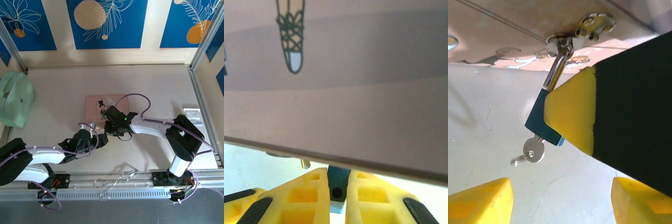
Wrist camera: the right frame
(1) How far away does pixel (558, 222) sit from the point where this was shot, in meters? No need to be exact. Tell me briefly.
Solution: In camera coordinates, pixel (558, 222) has a depth of 0.15 m.
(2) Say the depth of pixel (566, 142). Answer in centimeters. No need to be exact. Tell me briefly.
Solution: Relative to the camera, pixel (566, 142) sits at a depth of 17 cm.
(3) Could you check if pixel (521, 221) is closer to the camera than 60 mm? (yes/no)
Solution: No
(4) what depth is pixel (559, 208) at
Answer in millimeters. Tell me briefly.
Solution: The distance from the camera to pixel (559, 208) is 153 mm.
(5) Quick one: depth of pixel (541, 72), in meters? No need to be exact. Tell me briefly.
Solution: The distance between the lens and pixel (541, 72) is 0.17 m.
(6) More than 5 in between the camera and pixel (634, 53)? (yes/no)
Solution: No
